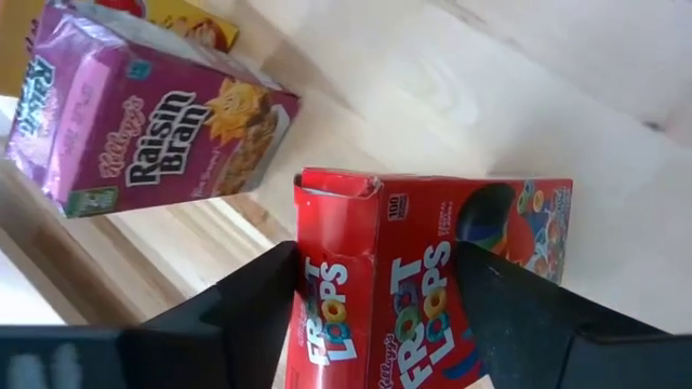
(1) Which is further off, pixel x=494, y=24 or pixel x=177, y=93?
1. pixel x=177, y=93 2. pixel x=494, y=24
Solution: 2. pixel x=494, y=24
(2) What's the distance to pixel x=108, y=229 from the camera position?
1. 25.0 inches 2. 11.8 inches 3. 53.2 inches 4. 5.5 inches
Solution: 2. 11.8 inches
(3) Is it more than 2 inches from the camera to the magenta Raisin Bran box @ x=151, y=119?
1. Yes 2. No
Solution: 1. Yes
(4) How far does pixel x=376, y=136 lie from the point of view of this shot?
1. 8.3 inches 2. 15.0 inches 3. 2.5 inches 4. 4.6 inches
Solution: 1. 8.3 inches
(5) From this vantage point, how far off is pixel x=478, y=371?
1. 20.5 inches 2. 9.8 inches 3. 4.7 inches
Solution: 3. 4.7 inches
